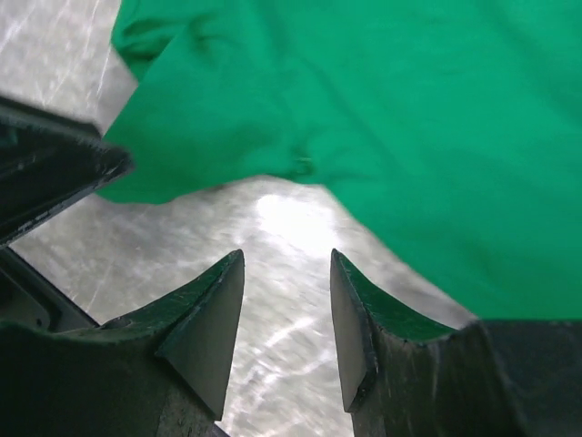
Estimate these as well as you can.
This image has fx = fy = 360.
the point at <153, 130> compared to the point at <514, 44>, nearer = point at <514, 44>
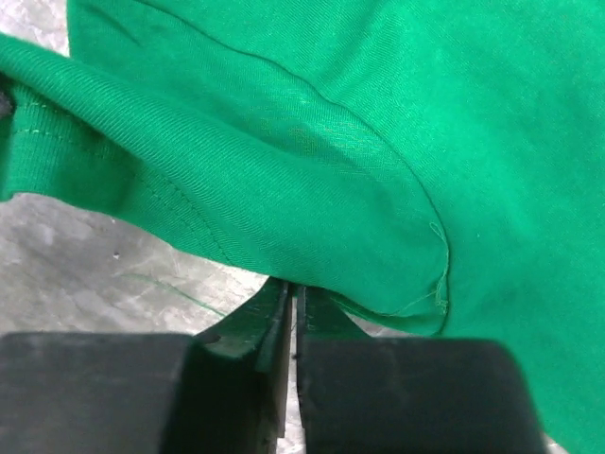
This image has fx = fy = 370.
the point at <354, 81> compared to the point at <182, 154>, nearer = point at <182, 154>
